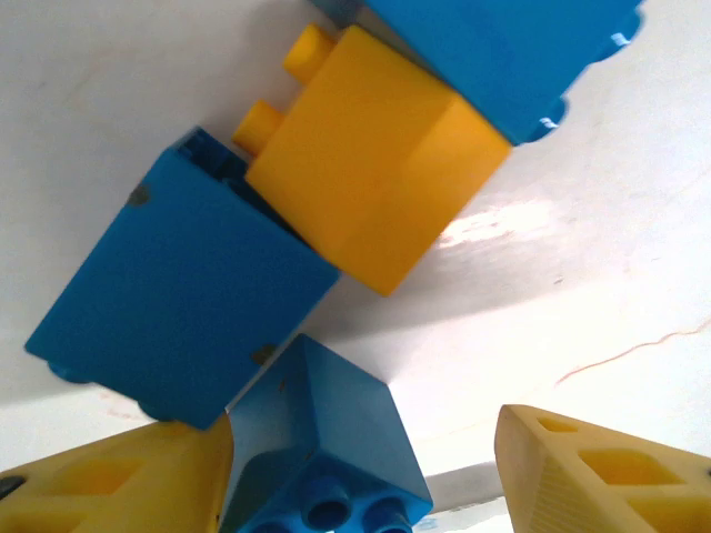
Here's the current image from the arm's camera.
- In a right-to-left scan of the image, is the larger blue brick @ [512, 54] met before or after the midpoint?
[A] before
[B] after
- A
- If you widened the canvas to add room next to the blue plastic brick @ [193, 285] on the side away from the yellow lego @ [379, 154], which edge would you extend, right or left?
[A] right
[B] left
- B
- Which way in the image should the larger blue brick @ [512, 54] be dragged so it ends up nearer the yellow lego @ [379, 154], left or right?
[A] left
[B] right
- A
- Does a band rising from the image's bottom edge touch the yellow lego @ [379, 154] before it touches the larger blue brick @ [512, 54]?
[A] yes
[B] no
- A
